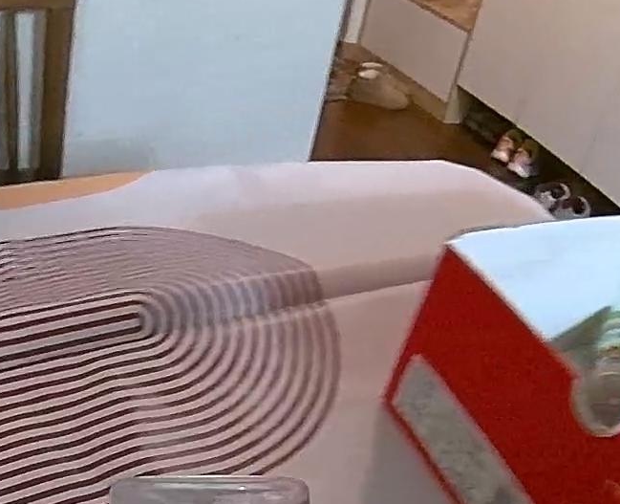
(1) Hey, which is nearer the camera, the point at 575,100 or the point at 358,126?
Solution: the point at 575,100
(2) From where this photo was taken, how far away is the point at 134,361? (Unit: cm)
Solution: 36.5 cm
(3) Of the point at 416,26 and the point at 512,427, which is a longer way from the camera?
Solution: the point at 416,26
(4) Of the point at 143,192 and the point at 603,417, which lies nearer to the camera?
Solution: the point at 603,417
